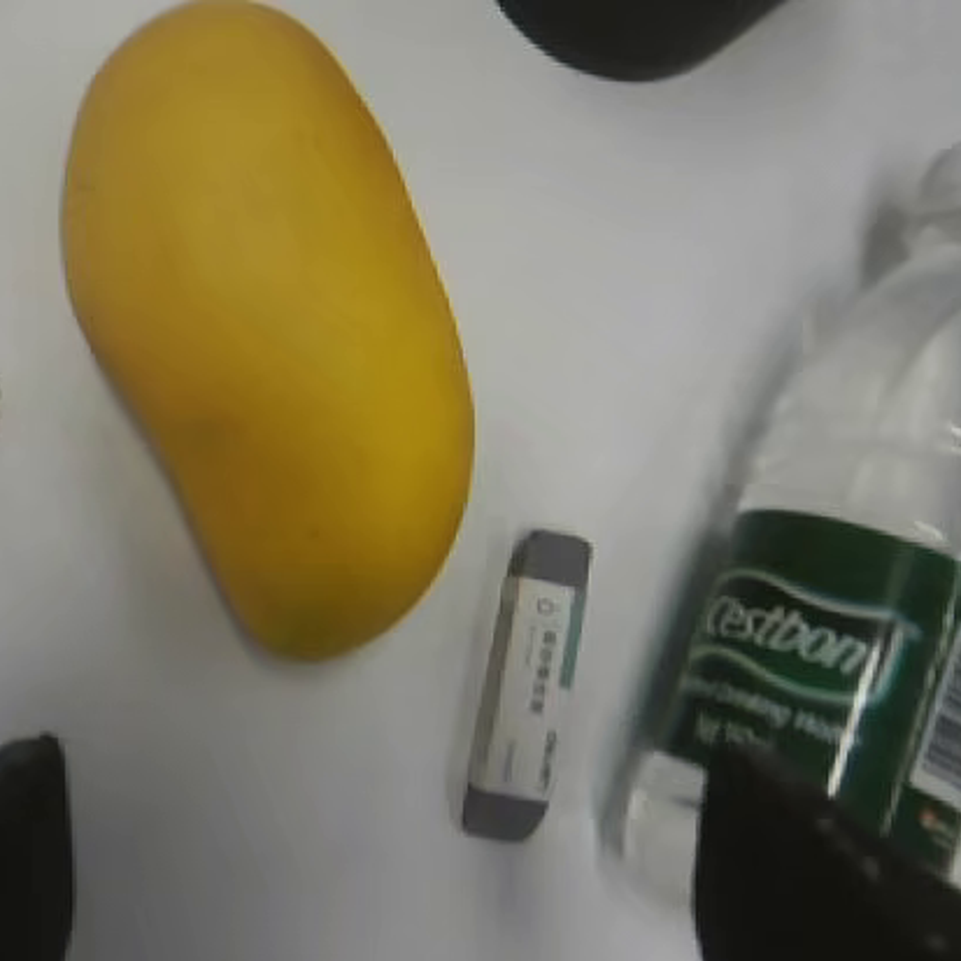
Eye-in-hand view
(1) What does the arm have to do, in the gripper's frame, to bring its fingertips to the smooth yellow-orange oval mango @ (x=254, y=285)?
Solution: left: 19 mm, up: 41 mm, forward: 87 mm
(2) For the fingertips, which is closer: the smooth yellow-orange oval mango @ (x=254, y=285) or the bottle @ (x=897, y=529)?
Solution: the smooth yellow-orange oval mango
